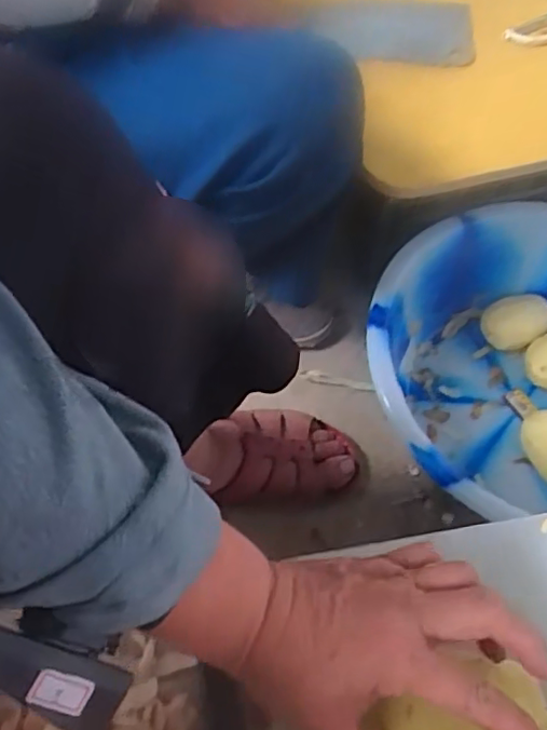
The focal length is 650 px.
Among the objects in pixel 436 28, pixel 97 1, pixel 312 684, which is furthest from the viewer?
pixel 436 28

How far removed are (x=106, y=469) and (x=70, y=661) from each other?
0.084 meters

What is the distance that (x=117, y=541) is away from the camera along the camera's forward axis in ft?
0.820

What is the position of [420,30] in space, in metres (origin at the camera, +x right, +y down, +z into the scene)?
(0.143, -0.326, 0.611)

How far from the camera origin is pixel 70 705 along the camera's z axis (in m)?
0.272

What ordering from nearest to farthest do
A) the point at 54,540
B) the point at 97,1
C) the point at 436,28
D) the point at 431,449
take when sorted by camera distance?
the point at 54,540 → the point at 97,1 → the point at 431,449 → the point at 436,28

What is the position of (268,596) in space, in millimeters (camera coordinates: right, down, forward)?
(-2, 112, 319)

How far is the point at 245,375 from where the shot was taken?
0.494 meters

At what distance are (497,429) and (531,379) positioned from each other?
0.229ft

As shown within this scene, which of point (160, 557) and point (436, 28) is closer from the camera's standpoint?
point (160, 557)

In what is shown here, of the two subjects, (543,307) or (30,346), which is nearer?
(30,346)

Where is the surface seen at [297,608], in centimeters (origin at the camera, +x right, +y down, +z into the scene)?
(1.1, 11.6, 31.5)

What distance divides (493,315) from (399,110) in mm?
281

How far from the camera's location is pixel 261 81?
403 millimetres

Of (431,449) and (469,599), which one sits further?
(431,449)

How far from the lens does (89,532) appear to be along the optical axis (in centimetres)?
24.5

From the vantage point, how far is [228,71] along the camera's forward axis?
0.417m

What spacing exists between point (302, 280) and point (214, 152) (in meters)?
0.192

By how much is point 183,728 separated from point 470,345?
493mm

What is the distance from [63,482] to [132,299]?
222mm

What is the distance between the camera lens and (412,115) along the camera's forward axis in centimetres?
56.4

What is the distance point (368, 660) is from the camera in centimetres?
29.9

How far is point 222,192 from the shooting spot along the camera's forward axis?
44.7 cm
